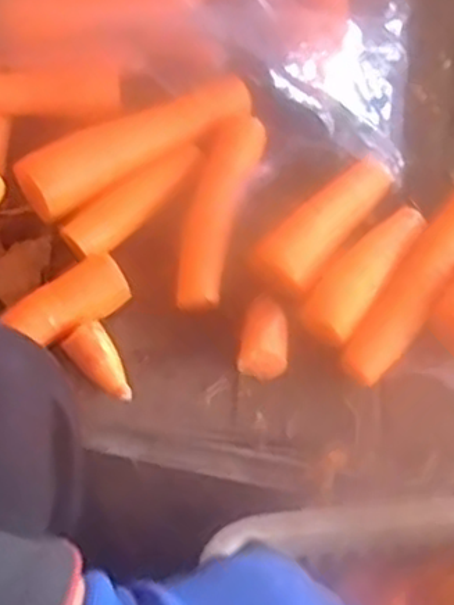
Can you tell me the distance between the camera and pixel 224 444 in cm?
60.8

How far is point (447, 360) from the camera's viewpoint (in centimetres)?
58.2

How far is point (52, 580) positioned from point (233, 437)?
0.275 m

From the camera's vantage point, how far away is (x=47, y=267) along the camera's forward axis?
2.195ft

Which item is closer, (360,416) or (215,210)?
(360,416)

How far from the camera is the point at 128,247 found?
657mm

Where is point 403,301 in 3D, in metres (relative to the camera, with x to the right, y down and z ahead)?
(0.118, -0.001, 0.597)

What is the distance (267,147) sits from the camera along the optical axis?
70.1cm

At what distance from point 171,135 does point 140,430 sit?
0.236 meters

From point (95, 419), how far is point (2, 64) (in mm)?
301

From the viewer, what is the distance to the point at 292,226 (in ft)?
2.110

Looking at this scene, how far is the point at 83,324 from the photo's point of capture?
1.995 ft

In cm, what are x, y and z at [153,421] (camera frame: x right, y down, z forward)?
(-5.0, 8.1, 61.5)

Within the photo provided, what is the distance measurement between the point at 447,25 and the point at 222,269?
1.010 feet

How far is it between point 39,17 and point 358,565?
0.478 meters

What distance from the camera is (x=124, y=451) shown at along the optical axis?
61.4 cm

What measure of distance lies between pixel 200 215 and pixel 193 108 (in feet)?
0.328

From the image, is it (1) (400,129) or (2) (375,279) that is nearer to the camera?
(2) (375,279)

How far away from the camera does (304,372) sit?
1.967 ft

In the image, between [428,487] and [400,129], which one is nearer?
[428,487]

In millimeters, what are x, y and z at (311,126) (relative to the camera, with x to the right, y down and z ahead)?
(62, -129, 649)
